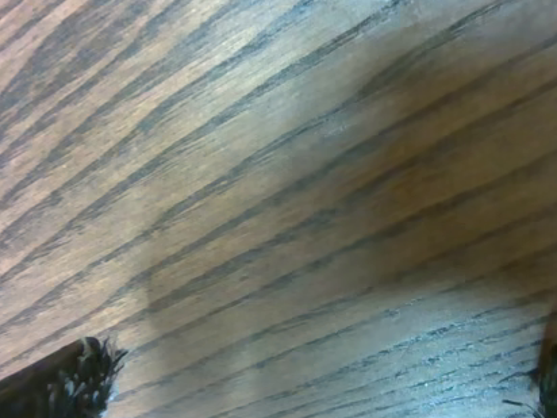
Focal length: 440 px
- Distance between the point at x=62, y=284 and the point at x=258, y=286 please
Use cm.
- about 6 cm
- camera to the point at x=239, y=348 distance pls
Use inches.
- about 5 in
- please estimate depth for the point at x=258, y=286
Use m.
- about 0.11 m
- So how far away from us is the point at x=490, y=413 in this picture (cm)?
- about 10 cm
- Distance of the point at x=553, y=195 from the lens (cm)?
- about 8 cm
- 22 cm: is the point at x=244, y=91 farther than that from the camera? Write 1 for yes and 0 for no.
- 0
